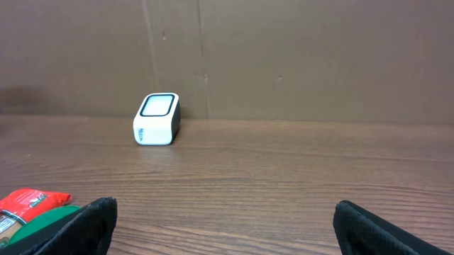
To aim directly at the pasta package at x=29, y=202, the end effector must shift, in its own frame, down.
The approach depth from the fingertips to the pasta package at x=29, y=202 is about 175 mm.
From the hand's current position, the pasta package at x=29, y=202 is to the left.
